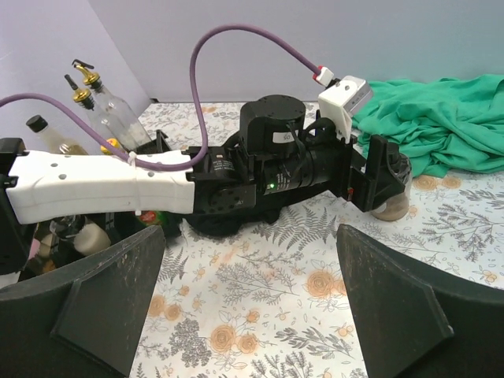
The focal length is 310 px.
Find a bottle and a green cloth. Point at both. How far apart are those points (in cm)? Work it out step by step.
Bottle: at (113, 104), depth ≈ 65.7 cm
Green cloth: at (445, 124), depth ≈ 52.0 cm
Offset in the image plane ≈ 63.0 cm
Depth offset = 65.7 - 52.0 = 13.7 cm
Distance = sqrt(offset in the image plane^2 + depth offset^2) = sqrt(63.0^2 + 13.7^2) = 64.5 cm
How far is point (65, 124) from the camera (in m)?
0.862
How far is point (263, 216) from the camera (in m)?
0.580
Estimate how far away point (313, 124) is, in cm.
40.0
